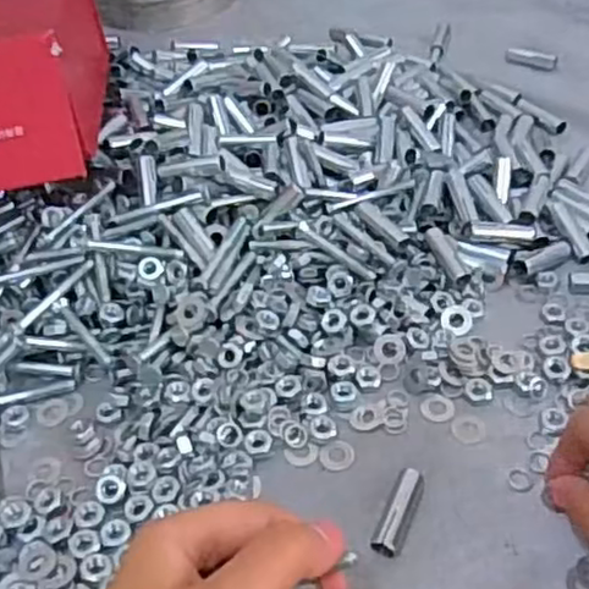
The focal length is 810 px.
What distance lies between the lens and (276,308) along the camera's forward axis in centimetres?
43.4

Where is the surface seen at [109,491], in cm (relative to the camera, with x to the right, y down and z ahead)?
(-8.4, 9.0, 37.2)

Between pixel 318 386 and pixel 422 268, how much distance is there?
0.096 m

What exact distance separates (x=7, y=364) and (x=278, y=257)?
0.514 ft

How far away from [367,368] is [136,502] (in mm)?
131

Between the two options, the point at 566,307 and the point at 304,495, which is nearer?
the point at 304,495

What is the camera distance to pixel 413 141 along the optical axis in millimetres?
527

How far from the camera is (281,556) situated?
25.5 centimetres

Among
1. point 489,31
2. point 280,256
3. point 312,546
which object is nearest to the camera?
point 312,546

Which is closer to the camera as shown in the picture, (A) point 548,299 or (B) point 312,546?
(B) point 312,546

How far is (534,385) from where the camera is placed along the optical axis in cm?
40.1

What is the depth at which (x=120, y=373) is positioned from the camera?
420 millimetres

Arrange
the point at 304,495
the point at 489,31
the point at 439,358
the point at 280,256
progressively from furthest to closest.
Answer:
the point at 489,31, the point at 280,256, the point at 439,358, the point at 304,495

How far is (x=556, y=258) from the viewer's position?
0.464 metres

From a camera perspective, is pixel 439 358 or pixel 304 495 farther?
pixel 439 358

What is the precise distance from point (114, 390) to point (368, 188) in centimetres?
19.5

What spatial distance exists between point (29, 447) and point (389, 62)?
37.0cm

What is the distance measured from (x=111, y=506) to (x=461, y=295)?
214 millimetres

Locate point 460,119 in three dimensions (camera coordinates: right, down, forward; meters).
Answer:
(0.118, -0.125, 0.571)

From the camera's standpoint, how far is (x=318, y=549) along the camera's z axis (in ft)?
0.864

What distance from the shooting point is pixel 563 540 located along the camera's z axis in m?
0.345

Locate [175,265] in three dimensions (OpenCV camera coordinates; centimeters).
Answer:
(-6.6, -1.6, 44.7)

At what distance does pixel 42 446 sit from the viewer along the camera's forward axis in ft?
1.318
